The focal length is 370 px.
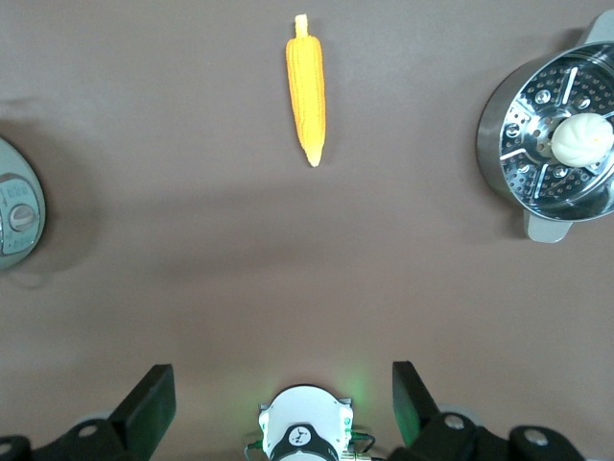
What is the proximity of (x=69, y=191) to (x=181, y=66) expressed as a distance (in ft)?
0.932

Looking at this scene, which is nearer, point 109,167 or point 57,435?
point 109,167

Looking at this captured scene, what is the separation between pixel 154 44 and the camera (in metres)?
0.547

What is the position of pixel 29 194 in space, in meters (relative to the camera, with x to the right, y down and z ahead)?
(-0.424, -0.057, 0.556)

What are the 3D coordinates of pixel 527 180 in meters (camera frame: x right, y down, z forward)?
(0.346, -0.083, 0.586)

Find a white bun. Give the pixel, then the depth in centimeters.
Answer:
(579, 139), 52.3 centimeters

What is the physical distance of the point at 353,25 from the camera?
1.752 feet

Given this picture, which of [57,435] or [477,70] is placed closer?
[477,70]

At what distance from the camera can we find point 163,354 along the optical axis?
2.325 feet

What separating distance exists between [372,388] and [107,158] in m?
0.630

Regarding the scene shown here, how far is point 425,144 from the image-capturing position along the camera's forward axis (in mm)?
581

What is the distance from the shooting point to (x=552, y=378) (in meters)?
0.705

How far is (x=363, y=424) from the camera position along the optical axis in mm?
747

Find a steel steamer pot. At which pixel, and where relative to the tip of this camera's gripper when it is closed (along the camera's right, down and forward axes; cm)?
(499, 143), offset (26.8, -18.0, 33.6)

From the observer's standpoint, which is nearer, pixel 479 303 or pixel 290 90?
pixel 290 90

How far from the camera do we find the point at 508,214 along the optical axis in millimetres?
612

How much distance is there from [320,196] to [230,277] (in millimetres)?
215

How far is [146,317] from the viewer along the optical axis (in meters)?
0.685

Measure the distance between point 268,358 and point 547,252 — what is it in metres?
0.533
